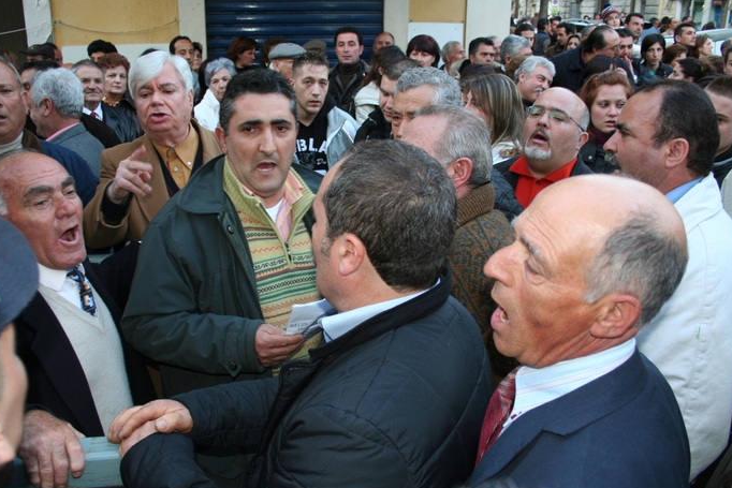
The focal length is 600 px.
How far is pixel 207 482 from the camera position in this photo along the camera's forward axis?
1.51 meters

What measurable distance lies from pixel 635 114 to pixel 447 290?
176 cm

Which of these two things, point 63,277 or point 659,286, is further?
point 63,277

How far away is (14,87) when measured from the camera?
3.85 m

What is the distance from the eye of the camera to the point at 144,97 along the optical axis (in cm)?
363

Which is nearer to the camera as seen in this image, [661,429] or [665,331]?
[661,429]

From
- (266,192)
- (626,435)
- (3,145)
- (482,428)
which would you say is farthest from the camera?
(3,145)

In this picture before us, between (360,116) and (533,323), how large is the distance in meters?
5.27

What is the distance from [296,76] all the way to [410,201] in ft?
13.3

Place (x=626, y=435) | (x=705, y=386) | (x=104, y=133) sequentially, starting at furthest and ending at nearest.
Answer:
1. (x=104, y=133)
2. (x=705, y=386)
3. (x=626, y=435)

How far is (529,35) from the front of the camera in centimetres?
1298

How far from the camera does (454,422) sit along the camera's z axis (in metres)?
1.46

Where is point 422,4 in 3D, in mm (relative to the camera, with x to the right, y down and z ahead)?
(1078, -4597, 11591)

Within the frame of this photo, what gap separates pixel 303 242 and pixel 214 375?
0.69 metres

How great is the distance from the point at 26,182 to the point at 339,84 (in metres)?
5.76

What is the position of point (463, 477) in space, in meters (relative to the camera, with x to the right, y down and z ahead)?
(0.25, 0.60, 1.53)

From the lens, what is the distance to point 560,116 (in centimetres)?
381

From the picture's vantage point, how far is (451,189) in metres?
1.74

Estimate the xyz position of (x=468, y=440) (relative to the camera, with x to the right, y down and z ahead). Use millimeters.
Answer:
(264, 508, 1554)

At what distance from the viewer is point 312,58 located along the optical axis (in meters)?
5.44

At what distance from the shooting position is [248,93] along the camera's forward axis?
277 cm

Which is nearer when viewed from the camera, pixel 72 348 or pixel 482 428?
pixel 482 428

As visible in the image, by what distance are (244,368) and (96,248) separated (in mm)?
1290
